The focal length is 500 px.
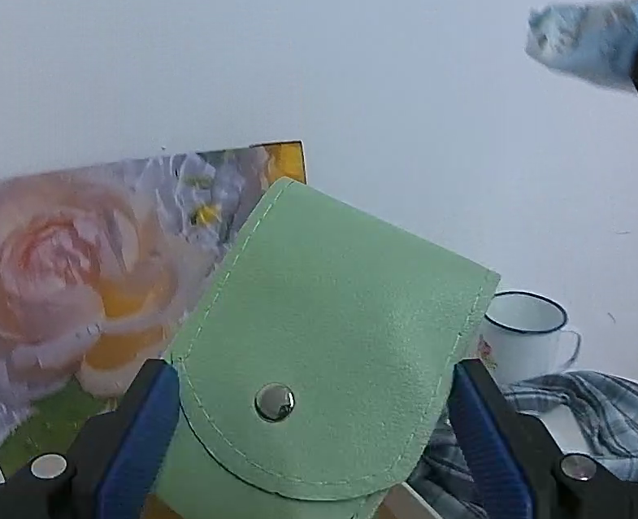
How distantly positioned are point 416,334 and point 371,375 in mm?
15

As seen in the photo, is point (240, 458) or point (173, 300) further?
point (173, 300)

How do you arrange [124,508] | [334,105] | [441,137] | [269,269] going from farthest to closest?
[441,137]
[334,105]
[269,269]
[124,508]

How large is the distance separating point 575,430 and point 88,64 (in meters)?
0.586

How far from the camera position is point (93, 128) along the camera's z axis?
1.127 feet

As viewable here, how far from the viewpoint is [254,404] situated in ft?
0.386

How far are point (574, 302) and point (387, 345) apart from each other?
83.5 cm

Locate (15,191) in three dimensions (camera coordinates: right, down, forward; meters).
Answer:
(-0.218, -0.047, 0.309)

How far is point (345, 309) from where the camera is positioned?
0.408 feet

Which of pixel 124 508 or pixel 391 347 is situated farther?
pixel 391 347

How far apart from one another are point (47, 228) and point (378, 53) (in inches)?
13.46

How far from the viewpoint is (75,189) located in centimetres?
33.0

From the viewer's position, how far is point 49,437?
0.335 metres

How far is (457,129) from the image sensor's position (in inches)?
21.43

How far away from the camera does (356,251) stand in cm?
13.2

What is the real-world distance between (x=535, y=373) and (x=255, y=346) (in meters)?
0.497

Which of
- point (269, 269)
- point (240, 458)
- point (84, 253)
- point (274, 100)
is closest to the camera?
point (240, 458)

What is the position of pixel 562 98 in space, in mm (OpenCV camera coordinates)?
(357, -230, 640)

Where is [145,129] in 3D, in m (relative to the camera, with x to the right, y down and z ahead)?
(-0.137, -0.101, 0.366)

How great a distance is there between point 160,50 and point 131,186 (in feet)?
0.364

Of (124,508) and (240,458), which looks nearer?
(124,508)

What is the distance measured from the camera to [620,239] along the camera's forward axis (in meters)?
0.866

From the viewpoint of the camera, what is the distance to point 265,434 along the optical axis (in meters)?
0.115
